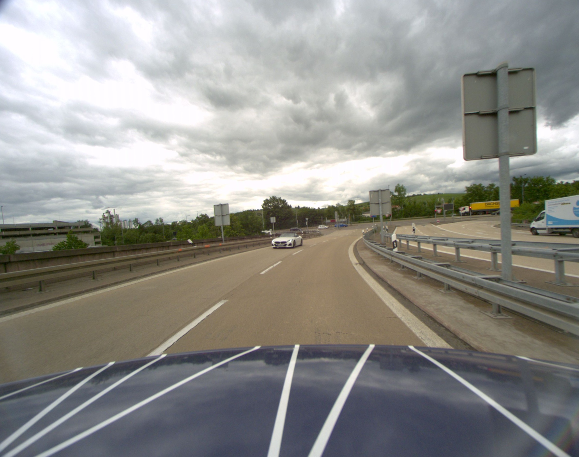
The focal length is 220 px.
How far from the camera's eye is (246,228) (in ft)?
214

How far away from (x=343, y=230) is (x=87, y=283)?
57.8 meters

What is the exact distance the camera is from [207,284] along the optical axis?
7.04m

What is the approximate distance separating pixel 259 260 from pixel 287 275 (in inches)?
171

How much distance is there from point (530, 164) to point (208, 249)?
13.1m

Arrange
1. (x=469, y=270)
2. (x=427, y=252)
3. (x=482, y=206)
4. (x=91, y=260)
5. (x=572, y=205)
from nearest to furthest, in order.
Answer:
1. (x=469, y=270)
2. (x=91, y=260)
3. (x=427, y=252)
4. (x=572, y=205)
5. (x=482, y=206)

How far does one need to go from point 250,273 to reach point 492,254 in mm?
7159

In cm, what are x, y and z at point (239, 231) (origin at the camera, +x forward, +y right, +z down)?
(5700, -1262, 79)

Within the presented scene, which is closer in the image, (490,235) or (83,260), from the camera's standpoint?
(83,260)

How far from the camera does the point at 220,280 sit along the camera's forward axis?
25.0 ft

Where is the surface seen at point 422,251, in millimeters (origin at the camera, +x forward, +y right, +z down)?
(10562, 6481, 1114)

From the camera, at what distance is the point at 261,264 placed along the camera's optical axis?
10.8 metres

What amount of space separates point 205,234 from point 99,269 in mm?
45292

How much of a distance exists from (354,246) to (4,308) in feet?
59.2

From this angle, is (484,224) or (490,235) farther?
(484,224)

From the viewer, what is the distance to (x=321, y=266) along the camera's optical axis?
32.3 ft

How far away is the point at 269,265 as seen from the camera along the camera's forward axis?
10.3m

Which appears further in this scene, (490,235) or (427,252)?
(490,235)

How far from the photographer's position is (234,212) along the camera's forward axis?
5914 cm

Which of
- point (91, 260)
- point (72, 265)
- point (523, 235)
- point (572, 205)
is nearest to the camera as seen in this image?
point (72, 265)

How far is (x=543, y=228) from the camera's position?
17812 mm

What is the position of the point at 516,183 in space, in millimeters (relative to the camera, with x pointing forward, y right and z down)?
(68591, 72685, -14430)

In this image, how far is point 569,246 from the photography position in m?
10.9
